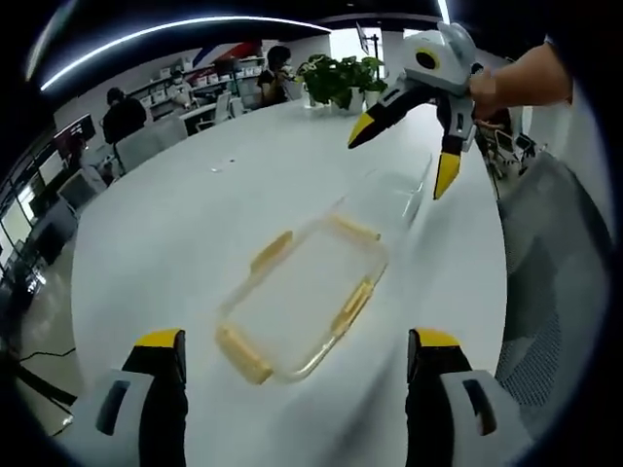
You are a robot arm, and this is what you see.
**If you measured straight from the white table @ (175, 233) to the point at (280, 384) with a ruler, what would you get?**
27.6 centimeters

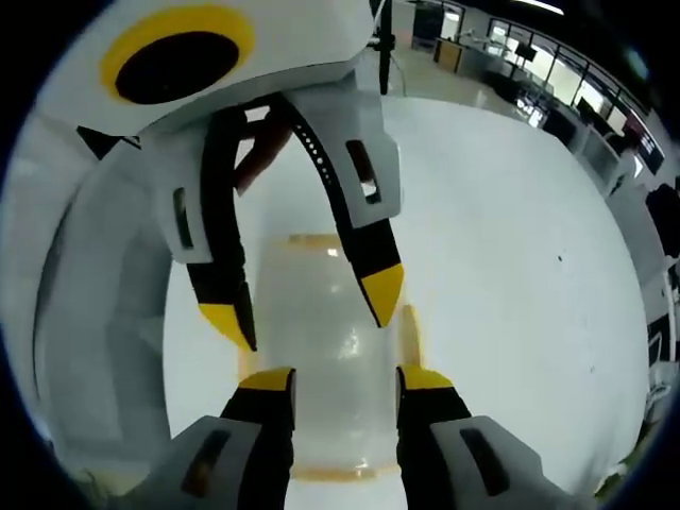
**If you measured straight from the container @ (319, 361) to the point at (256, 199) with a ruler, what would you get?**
22.4 centimeters

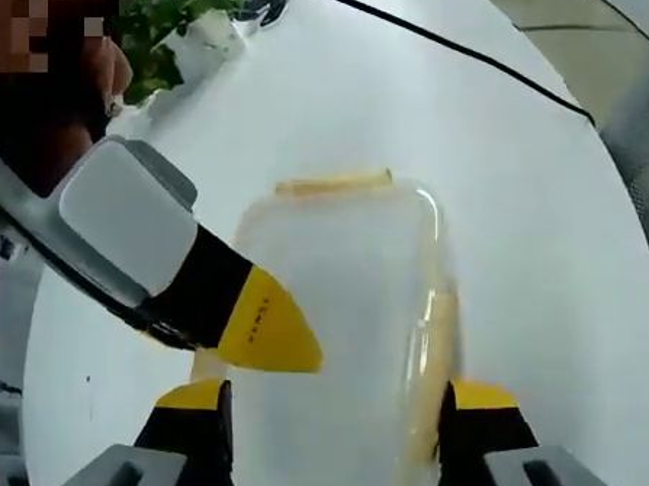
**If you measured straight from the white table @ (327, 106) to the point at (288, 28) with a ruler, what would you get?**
33.3 centimeters

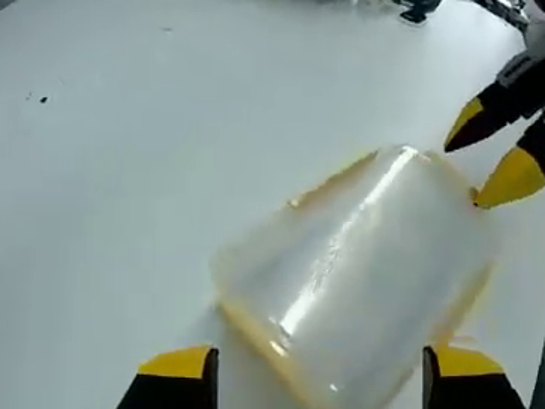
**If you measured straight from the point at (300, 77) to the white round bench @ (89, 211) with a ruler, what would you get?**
27.3 centimeters

